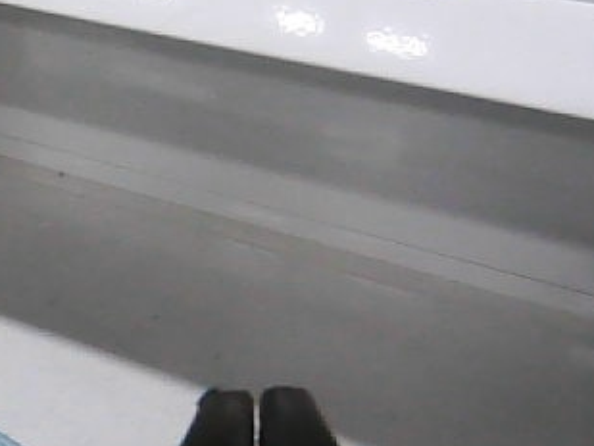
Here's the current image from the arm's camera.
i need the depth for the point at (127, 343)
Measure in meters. It's roughly 0.614 m from the lens.
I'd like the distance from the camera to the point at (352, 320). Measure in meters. I'd estimate 0.650 m.
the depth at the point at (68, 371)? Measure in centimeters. 58.2 cm.
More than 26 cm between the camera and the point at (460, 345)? yes
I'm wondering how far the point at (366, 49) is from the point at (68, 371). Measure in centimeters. ~38.1 cm
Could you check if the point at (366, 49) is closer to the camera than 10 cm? no
